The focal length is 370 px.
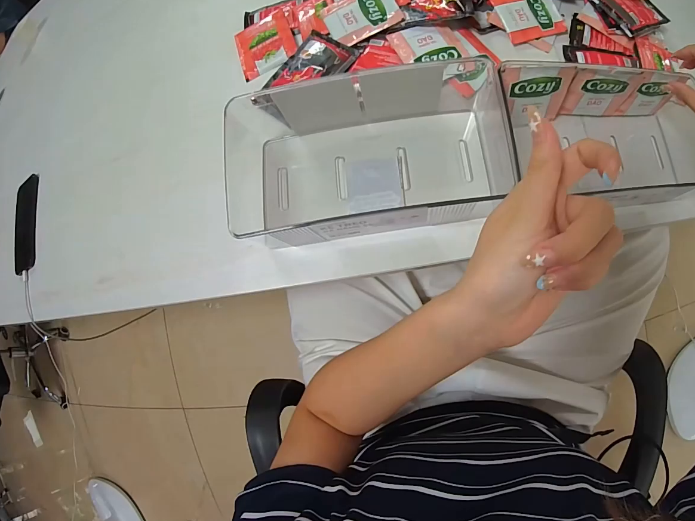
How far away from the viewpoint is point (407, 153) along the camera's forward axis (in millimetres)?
305

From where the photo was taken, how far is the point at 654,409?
1.155ft

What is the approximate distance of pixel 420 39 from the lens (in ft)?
1.004

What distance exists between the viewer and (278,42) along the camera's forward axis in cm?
34.0

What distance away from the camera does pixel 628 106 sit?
0.812 ft

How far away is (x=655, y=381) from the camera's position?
36.0 centimetres

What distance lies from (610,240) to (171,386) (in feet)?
4.490

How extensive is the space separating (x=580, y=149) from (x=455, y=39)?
0.223 m

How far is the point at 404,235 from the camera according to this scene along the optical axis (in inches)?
11.66

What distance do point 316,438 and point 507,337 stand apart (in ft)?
0.652

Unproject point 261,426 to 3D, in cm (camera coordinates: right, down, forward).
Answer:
(-12.8, 22.1, 45.4)

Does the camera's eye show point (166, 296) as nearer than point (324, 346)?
Yes

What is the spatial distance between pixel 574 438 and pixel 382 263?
378mm

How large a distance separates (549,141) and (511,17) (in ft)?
0.831

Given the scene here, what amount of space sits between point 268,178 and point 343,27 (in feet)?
0.563

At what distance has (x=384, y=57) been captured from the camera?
31.5 centimetres

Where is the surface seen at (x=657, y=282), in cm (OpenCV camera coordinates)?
(41.3, 3.6, 36.4)

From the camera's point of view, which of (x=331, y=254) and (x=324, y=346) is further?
(x=324, y=346)

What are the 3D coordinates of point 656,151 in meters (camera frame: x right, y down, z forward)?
(0.303, -0.111, 0.257)

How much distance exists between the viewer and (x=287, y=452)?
29.0cm

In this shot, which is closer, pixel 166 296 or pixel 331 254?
pixel 331 254
